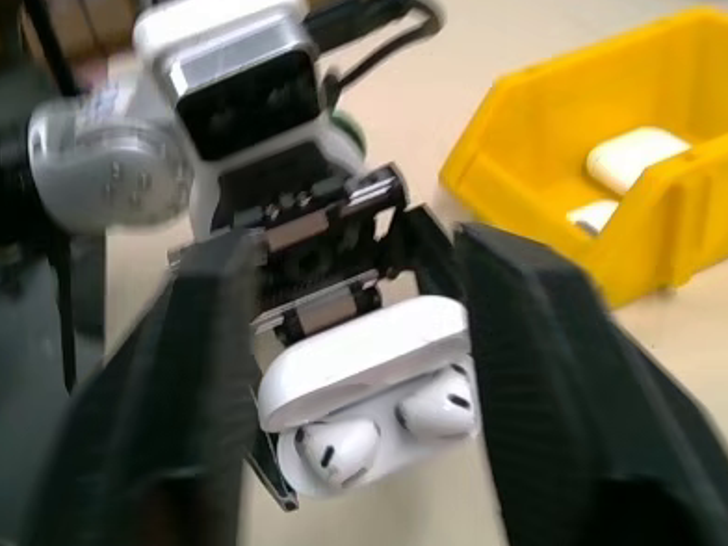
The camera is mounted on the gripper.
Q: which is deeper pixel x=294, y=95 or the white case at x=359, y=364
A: pixel x=294, y=95
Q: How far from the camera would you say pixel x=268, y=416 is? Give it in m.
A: 0.161 m
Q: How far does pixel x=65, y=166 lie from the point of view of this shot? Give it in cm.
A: 27.8 cm
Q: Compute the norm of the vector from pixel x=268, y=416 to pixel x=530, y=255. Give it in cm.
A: 9.2 cm
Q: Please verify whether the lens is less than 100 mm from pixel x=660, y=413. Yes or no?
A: yes
